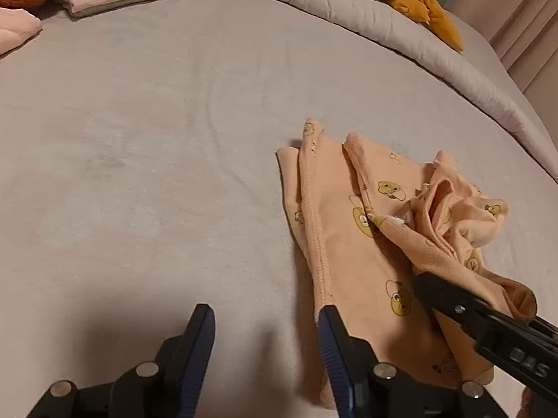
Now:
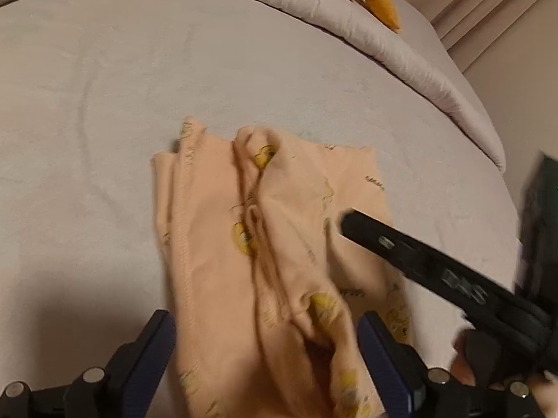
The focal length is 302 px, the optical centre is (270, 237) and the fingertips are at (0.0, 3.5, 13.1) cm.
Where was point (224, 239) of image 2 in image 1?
[347, 219]
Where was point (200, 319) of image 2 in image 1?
[335, 276]
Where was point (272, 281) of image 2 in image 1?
[395, 254]
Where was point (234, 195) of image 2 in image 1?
[349, 187]
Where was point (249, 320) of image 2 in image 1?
[377, 282]
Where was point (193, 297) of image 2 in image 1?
[328, 259]
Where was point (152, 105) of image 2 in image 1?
[267, 110]
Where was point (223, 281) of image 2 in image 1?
[351, 250]
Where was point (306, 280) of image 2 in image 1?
[432, 255]
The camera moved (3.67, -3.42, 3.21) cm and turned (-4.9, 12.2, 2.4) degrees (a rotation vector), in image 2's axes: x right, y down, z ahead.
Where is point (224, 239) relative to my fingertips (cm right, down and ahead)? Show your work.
Same point in image 1: (347, 219)
Lens distortion: small
Corrected for the turn = (347, 219) rotated by (4.9, -12.2, -2.4) degrees = (280, 192)
Parallax in x = 280 - 224 = 56 px
Pixels from centre = 280 - 270 = 10 px
Depth = (focal length * move right - pixels from centre * move ahead) / parallax = (302 * 3.67 - 10 * 3.21) / 56 = (1108.34 - 32.1) / 56 = 1076.24 / 56 = 19.2 cm
Right of the camera = (x - centre x) * depth / focal length = (224 - 270) * 19.2 / 302 = -2.9 cm
Down from the camera = (y - centre y) * depth / focal length = (239 - 237) * 19.2 / 302 = 0.1 cm
Offset = (right, down, depth) - fingertips = (-2.9, 0.1, 19.2) - (0.0, 3.5, 13.1) = (-2.9, -3.4, 6.1) cm
Between the fingers? no
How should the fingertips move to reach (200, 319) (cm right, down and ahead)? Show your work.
Same point in image 1: (335, 276)
Lens distortion: small
Corrected for the turn = (335, 276) rotated by (4.9, -12.2, -2.4) degrees = (270, 248)
Parallax in y = 248 - 319 = -71 px
Pixels from centre = 248 - 237 = 11 px
Depth = (focal length * move down - pixels from centre * move ahead) / parallax = (302 * (-3.42) - 11 * 3.21) / (-71) = (-1032.84 - 35.31) / (-71) = -1068.15 / (-71) = 15.0 cm
Right of the camera ~ -3.7 cm
Down from the camera ~ 4.3 cm
Offset = (right, down, depth) - fingertips = (-3.7, 4.3, 15.0) - (0.0, 3.5, 13.1) = (-3.7, 0.8, 1.9) cm
Between the fingers? no
